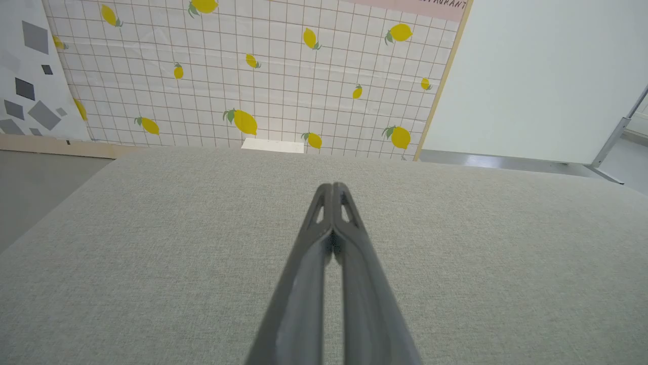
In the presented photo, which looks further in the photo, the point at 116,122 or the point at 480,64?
the point at 480,64

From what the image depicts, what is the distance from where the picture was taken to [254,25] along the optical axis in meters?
0.728

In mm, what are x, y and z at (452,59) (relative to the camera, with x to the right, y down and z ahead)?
(436, -382, 815)

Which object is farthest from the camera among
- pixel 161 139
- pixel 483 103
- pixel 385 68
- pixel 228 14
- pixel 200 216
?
pixel 483 103

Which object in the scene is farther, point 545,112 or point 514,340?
point 545,112

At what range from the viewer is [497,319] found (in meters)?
0.206

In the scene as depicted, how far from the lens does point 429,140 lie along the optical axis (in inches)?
45.05

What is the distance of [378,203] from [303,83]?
62.6 cm

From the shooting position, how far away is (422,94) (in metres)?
0.870

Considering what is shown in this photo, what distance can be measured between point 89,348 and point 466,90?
1.251 m

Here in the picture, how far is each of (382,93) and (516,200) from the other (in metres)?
0.593

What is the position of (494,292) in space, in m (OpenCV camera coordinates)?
(0.164, 0.114, 0.227)

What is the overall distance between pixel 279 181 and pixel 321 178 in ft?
0.196

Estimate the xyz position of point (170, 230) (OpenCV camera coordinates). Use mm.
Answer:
(-158, 60, 252)

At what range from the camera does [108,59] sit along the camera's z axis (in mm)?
749

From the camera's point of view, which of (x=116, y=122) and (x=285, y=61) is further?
(x=116, y=122)

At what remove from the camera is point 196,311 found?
18.8 cm

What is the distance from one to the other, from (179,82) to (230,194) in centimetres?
69.2

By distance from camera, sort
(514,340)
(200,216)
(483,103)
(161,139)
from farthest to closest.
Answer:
1. (483,103)
2. (161,139)
3. (200,216)
4. (514,340)

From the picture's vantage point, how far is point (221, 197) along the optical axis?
0.303m

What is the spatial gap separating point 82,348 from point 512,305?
0.345 metres

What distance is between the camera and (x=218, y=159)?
384 mm

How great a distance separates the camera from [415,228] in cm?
28.9
